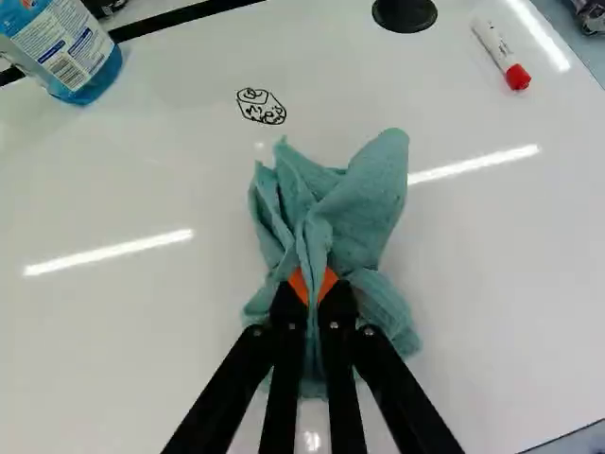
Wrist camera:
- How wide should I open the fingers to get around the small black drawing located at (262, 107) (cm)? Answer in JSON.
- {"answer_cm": 6.2}
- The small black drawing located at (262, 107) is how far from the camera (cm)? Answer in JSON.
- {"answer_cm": 28.0}
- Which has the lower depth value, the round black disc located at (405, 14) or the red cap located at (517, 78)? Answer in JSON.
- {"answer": "red cap"}
